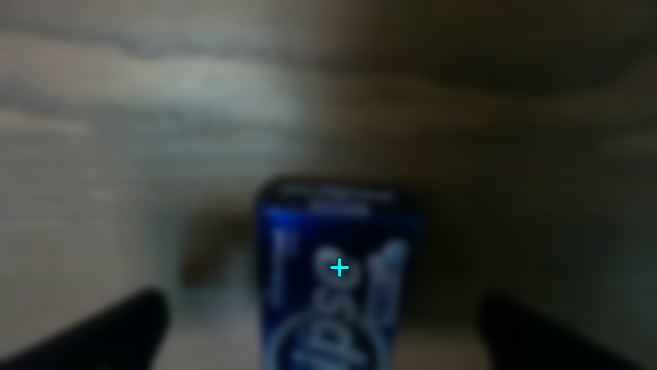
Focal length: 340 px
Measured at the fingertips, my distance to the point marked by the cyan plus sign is 3 cm.
